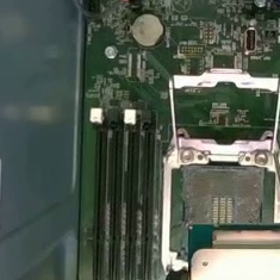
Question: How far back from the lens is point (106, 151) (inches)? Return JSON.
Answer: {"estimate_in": 12.2}

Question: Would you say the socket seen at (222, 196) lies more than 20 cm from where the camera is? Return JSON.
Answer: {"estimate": true}

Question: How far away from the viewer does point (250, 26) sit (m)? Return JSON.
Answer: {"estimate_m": 0.289}

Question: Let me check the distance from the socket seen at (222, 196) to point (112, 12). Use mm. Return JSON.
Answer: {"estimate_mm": 136}

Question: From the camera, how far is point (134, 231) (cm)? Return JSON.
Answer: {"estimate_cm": 31.2}

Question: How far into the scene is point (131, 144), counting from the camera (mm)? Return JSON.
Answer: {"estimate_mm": 306}

